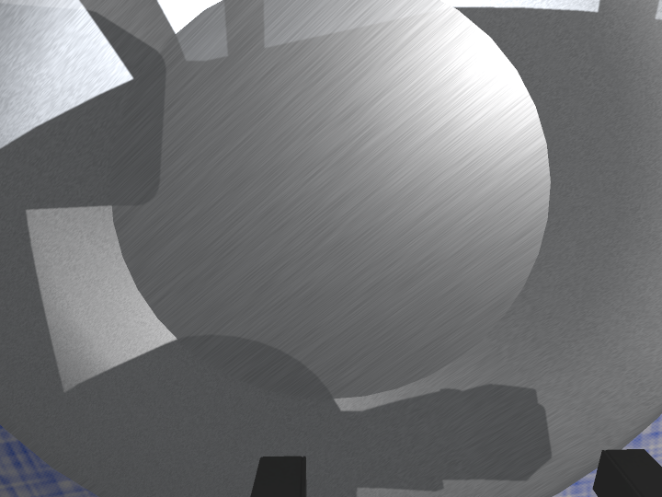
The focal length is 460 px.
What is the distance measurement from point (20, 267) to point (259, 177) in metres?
0.062

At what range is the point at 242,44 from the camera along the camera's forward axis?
10.5 centimetres

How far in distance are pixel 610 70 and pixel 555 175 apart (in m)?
0.026

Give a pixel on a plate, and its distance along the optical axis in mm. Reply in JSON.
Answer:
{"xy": [330, 241], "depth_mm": 122}

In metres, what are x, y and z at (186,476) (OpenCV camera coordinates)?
(-0.042, 0.066, 0.133)

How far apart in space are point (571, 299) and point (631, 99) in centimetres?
5.1

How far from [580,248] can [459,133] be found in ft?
0.145

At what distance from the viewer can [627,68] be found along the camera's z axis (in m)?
0.101

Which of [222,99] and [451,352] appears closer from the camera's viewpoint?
[222,99]

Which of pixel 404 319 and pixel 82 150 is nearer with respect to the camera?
pixel 82 150

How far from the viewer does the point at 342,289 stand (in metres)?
0.127

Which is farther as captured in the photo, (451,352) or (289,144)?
(451,352)

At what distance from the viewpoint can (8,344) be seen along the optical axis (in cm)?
11.6

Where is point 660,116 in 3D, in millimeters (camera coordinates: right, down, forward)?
(73, -29, 103)

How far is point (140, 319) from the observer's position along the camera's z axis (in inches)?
5.01

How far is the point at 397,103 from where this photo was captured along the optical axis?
0.110 m

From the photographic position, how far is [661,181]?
0.354 ft

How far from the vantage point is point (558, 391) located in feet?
0.421
